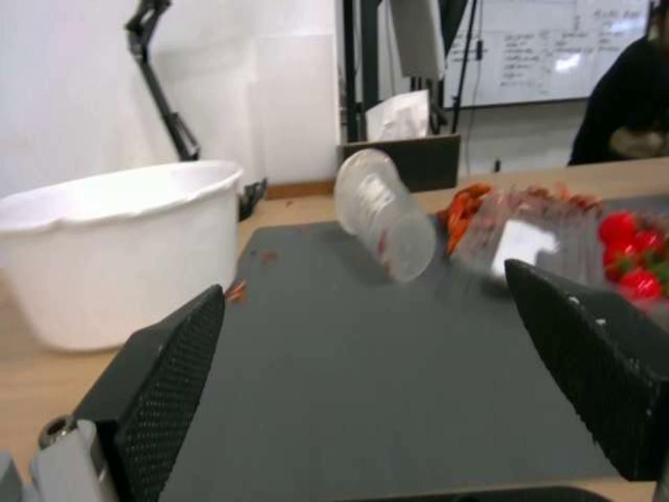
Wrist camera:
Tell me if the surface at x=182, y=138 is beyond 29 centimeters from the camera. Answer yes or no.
yes
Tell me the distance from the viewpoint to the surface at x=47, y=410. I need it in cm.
about 23.8 centimeters
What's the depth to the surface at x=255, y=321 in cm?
about 30.8 centimeters
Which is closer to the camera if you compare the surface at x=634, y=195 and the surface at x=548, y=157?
the surface at x=634, y=195
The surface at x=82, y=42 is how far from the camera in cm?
about 66.2 centimeters
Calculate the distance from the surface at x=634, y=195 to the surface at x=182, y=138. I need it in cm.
about 74.8 centimeters
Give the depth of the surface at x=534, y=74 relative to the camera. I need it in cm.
about 244.7 centimeters
